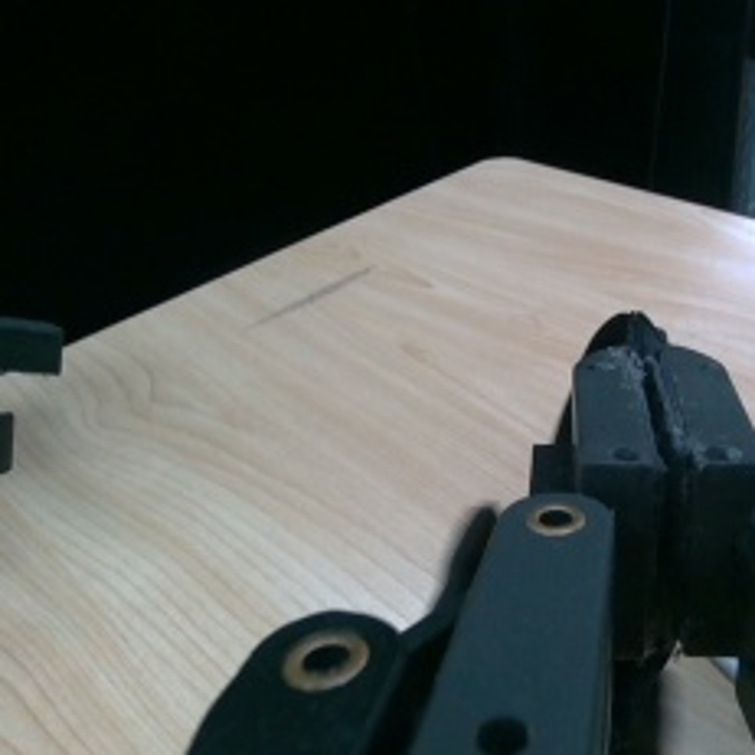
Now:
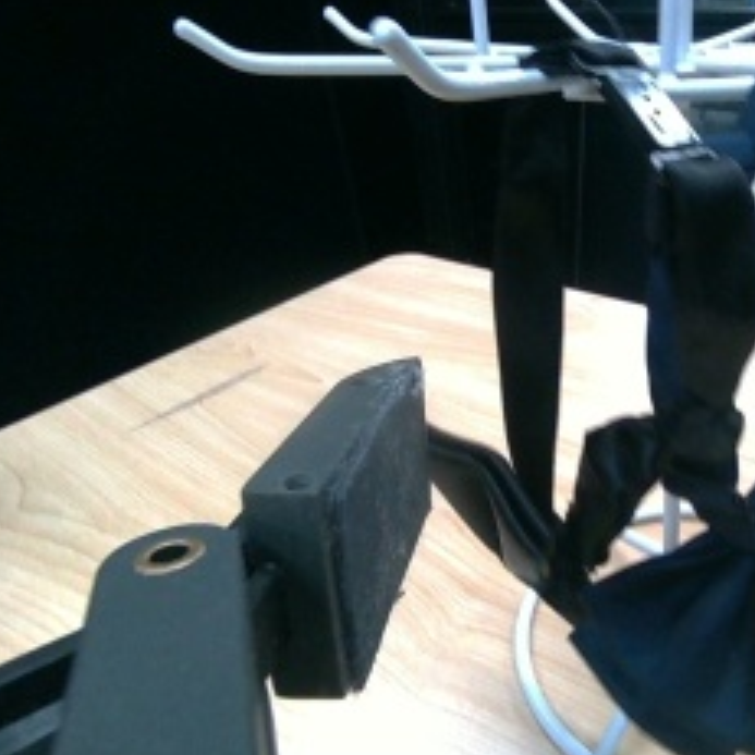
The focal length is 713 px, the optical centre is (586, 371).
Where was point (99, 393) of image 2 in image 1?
[211, 289]
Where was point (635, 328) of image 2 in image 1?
[754, 244]
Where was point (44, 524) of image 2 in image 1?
[177, 417]
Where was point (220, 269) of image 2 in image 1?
[294, 171]
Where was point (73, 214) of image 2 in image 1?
[154, 108]
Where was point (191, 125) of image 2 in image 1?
[266, 18]
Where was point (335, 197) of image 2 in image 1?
[406, 100]
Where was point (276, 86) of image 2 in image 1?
out of view
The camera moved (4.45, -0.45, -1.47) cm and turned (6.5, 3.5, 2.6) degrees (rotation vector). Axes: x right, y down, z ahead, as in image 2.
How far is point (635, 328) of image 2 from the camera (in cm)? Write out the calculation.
In image 1: (754, 244)
Lens distortion: small
With the camera's turn undone = (754, 244) rotated by (-6.5, -3.5, -2.6) degrees = (703, 321)
Disparity in x = 703 - 635 = 68 px
Pixels from centre = 703 - 586 = 117 px
Depth = (focal length * move right - pixels from centre * move ahead) / disparity = (713 * 4.45 - 117 * (-1.47)) / 68 = (3172.85 - (-171.99)) / 68 = 3344.84 / 68 = 49.2 cm
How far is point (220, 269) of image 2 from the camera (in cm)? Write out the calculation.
In image 1: (294, 171)
Lens distortion: small
With the camera's turn undone = (294, 171) rotated by (-6.5, -3.5, -2.6) degrees = (243, 266)
Disparity in x = 243 - 220 = 23 px
Pixels from centre = 243 - 586 = -343 px
Depth = (focal length * move right - pixels from centre * move ahead) / disparity = (713 * 4.45 - (-343) * (-1.47)) / 23 = (3172.85 - 504.21) / 23 = 2668.64 / 23 = 116.0 cm
